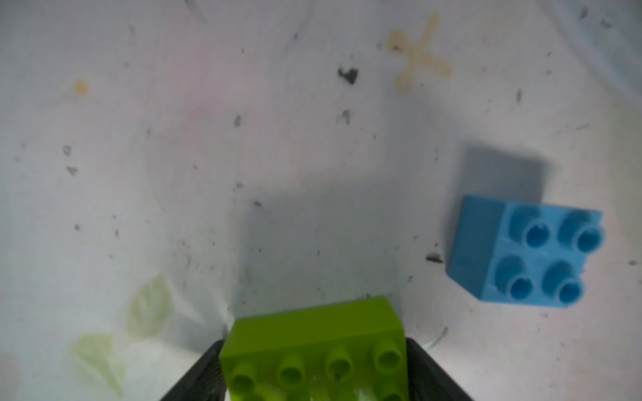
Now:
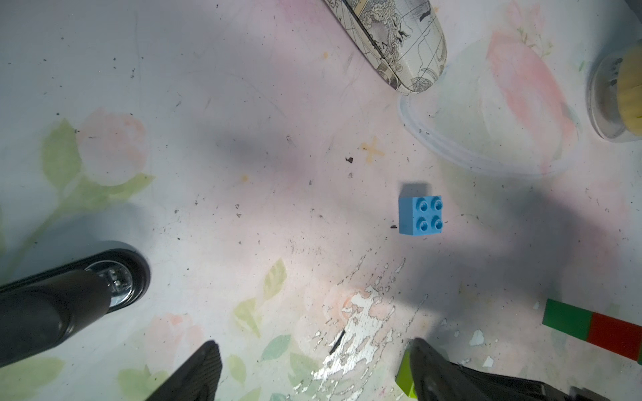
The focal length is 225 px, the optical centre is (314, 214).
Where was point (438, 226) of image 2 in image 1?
[567, 294]
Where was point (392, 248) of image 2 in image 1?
[419, 302]
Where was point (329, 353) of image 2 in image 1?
out of view
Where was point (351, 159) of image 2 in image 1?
[353, 75]
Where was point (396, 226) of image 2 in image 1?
[442, 258]
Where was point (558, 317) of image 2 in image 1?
out of view
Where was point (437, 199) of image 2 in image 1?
[587, 223]
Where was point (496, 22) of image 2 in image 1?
out of view
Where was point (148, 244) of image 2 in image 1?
out of view
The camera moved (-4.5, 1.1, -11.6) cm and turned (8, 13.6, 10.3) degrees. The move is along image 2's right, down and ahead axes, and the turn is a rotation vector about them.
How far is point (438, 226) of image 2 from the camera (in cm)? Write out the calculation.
Same point in image 1: (567, 294)
Lens distortion: small
Corrected for the turn = (567, 294) rotated by (-8, -13.6, -10.3) degrees = (487, 275)
Shift in x = 487 - 438 = 49 px
Pixels from centre = 487 - 314 = 173 px
Depth = (focal length * move right - pixels from centre * move ahead) / shift = (225 * (-4.5) - 173 * (-11.6)) / 49 = (-1012.5 - (-2006.8)) / 49 = 994.3 / 49 = 20.3 cm
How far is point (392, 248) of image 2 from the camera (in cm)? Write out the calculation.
Same point in image 1: (419, 302)
Lens distortion: small
Corrected for the turn = (419, 302) rotated by (-8, -13.6, -10.3) degrees = (380, 315)
Shift in y = 315 - 248 = 67 px
Pixels from centre = 315 - 214 = 101 px
Depth = (focal length * move down - pixels from centre * move ahead) / shift = (225 * 1.1 - 101 * (-11.6)) / 67 = (247.5 - (-1171.6)) / 67 = 1419.1 / 67 = 21.2 cm
